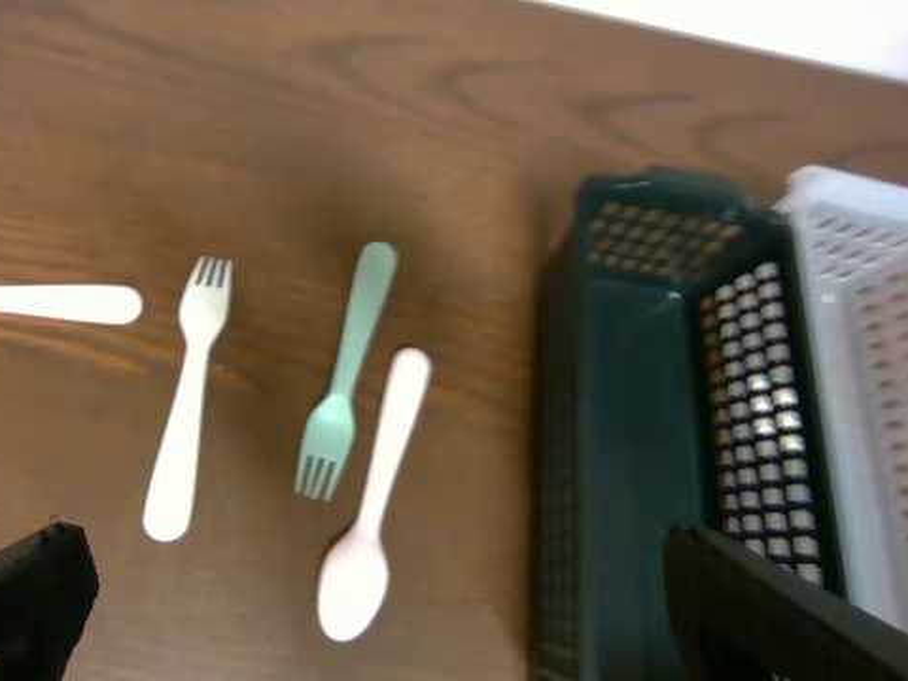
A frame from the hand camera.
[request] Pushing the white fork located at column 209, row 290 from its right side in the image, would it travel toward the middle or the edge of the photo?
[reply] the edge
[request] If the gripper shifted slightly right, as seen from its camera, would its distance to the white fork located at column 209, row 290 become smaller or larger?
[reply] larger
